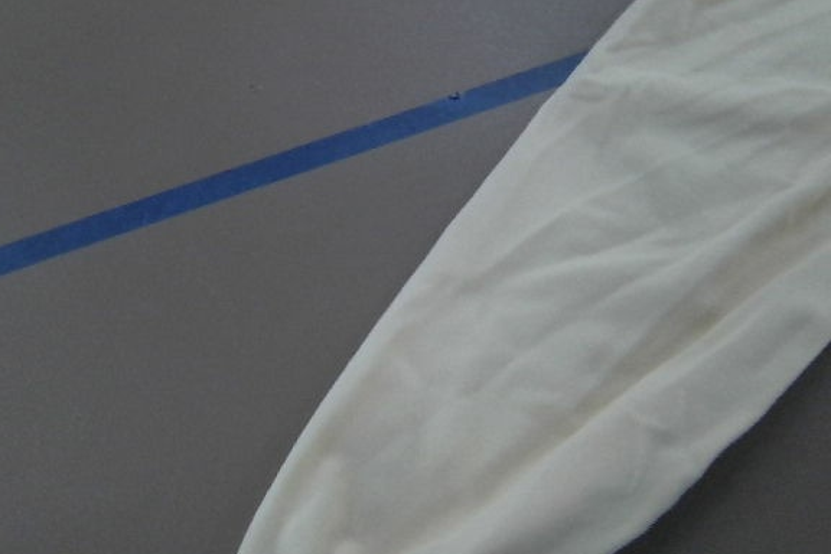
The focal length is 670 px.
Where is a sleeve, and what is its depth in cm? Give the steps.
Location: (621, 302)
Edges: (432, 250), (706, 466)
Size in the image = √((706 − 432)² + (466 − 250)²) = 349 px
True size ≈ 9.4 cm
Depth = focal length × true size ÷ size in the image = 670 × 9.4 ÷ 349 = 18.0 cm
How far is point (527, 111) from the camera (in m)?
0.221
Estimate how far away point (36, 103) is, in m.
0.226
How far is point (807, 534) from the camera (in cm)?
16.9
